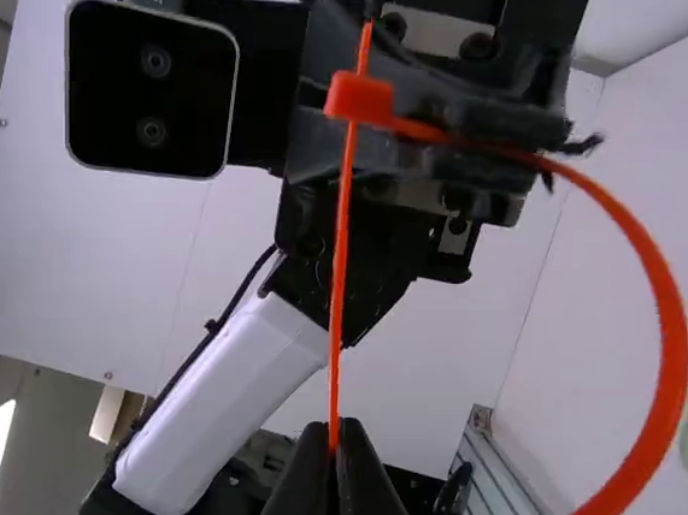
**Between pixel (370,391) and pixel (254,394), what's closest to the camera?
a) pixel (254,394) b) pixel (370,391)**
a) pixel (254,394)

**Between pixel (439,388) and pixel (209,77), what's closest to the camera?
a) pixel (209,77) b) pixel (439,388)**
a) pixel (209,77)

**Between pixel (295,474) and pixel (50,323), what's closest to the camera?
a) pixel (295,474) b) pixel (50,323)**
a) pixel (295,474)

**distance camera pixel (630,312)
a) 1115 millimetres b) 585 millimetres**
b) 585 millimetres

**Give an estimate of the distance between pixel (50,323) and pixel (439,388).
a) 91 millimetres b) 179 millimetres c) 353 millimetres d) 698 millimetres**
d) 698 millimetres

